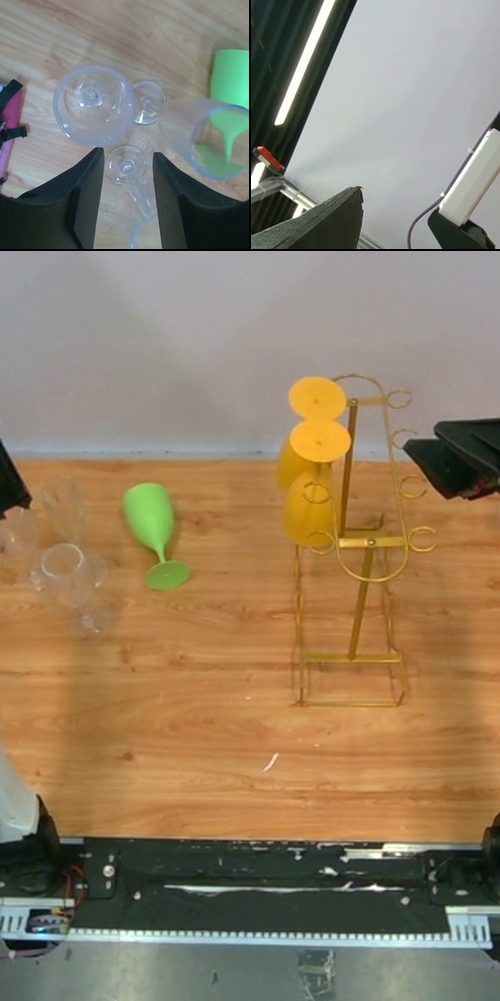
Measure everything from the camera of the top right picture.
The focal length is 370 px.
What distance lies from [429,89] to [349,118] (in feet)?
0.806

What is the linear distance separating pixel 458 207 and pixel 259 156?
0.751 m

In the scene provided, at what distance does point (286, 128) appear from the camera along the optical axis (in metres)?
3.351

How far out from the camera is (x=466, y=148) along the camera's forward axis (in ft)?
2.981

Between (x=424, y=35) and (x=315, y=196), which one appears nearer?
(x=424, y=35)

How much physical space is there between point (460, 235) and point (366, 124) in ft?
1.611

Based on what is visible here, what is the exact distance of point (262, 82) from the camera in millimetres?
2782

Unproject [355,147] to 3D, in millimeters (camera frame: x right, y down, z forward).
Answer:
(-48, 65, 1053)

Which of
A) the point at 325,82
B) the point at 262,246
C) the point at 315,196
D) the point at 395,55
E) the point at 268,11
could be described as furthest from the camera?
the point at 268,11

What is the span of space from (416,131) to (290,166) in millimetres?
421

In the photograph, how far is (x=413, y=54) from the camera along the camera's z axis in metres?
0.934

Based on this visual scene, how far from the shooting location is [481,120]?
88.0 centimetres

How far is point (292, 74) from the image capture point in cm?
300.7

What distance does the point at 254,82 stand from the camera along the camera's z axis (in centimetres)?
272.6

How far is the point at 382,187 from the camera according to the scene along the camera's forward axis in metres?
1.037

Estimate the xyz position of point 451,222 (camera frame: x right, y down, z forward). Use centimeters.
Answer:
(13.1, 17.0, 61.5)

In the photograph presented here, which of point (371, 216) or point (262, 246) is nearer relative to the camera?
point (262, 246)

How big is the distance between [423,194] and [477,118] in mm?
261

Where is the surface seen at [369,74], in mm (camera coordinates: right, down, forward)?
(-9, -131, 998)

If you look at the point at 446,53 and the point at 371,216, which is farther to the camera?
the point at 371,216

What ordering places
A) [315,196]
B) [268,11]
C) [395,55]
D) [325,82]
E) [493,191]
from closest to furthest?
[493,191] < [395,55] < [325,82] < [315,196] < [268,11]

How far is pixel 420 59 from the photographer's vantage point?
92.8cm

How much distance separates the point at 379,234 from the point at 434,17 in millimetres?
617
